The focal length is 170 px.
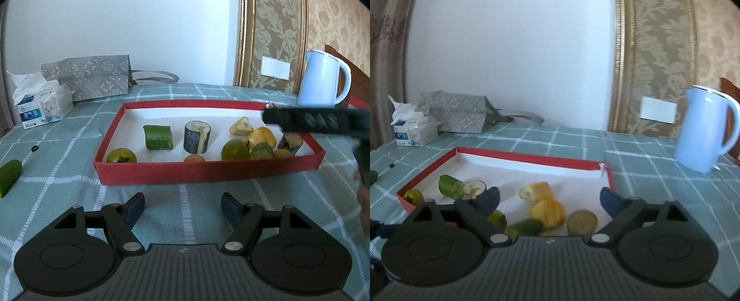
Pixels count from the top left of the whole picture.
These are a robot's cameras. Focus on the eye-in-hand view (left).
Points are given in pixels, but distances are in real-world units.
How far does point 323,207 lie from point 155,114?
0.322 meters

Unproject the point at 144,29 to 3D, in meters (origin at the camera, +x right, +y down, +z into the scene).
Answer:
(-0.168, -0.539, 0.595)

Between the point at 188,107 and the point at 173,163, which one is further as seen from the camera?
the point at 188,107

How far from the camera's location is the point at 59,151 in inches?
9.27

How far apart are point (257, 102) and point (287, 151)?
181 millimetres

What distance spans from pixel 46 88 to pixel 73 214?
384 mm

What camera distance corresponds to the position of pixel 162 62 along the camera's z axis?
0.693 m

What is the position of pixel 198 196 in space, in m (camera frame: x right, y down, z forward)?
(0.016, 0.045, 0.181)

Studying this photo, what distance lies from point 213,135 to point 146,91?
31.2cm

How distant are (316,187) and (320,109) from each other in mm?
139

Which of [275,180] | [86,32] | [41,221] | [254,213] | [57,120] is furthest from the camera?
[86,32]

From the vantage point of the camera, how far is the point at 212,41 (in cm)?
66.2

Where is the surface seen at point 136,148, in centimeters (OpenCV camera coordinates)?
(-6.9, -0.9, 24.4)

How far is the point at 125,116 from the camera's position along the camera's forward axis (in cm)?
31.2

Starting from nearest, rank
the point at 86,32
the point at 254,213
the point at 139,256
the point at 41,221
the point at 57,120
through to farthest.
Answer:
1. the point at 139,256
2. the point at 254,213
3. the point at 41,221
4. the point at 57,120
5. the point at 86,32

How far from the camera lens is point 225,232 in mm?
145

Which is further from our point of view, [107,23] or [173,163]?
[107,23]

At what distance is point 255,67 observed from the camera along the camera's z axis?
2.182ft

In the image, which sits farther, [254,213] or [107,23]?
[107,23]

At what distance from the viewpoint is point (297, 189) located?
0.189 metres

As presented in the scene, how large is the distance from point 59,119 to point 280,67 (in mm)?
901

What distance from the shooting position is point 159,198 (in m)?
0.176

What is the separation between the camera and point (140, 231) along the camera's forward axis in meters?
0.142
